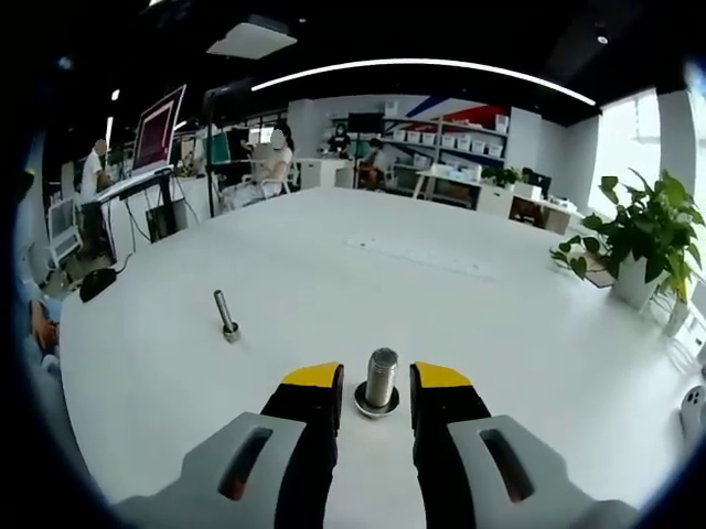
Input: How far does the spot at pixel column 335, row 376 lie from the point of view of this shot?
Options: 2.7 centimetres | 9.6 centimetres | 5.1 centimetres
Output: 9.6 centimetres
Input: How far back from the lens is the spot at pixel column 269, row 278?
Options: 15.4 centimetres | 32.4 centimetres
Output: 32.4 centimetres
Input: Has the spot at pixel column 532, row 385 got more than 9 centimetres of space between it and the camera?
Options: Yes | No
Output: Yes
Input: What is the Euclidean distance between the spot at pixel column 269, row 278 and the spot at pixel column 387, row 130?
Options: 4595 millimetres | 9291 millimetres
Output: 4595 millimetres
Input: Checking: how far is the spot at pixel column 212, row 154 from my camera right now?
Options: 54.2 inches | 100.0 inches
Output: 54.2 inches
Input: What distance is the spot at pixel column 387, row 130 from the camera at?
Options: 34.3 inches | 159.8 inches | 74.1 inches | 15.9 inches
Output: 159.8 inches
